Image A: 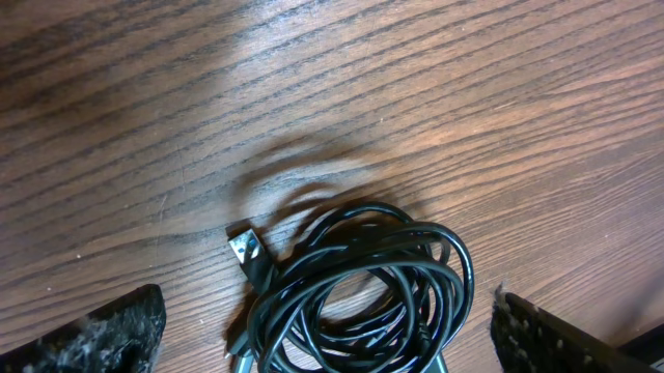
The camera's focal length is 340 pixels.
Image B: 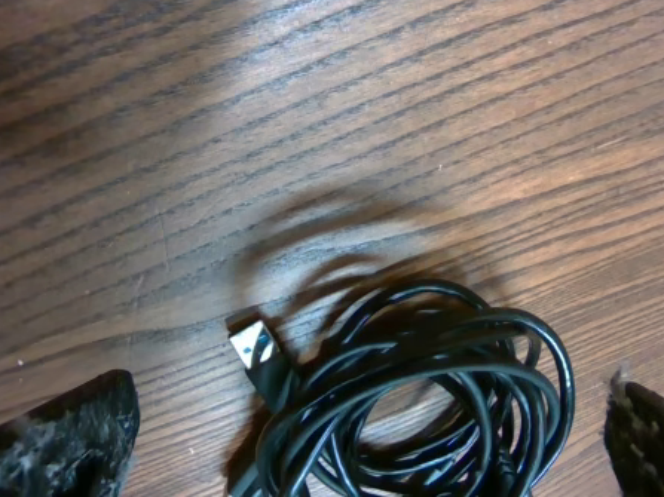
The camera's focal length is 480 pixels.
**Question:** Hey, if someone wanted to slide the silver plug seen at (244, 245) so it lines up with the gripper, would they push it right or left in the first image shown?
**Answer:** right

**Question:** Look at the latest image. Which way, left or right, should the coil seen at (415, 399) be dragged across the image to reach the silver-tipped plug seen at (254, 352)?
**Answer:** left

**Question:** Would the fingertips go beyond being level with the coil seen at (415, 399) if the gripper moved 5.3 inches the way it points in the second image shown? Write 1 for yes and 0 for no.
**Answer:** 1

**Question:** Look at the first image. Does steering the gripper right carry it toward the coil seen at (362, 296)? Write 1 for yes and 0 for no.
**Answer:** 1

